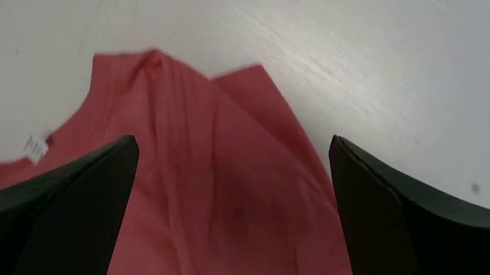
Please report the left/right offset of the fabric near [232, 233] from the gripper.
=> The off-center distance of the fabric from the gripper centerline is 0.6 cm left.
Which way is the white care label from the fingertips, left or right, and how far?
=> Laterally, the white care label lies away from the gripper tips by 17.4 cm left.
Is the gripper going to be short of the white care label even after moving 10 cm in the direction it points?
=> No
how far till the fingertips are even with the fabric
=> The approach depth from the fingertips to the fabric is about 1.7 cm.
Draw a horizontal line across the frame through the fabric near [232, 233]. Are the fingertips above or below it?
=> In the frame, the fingertips are above the fabric near [232, 233].
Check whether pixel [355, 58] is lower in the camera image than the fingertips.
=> No.
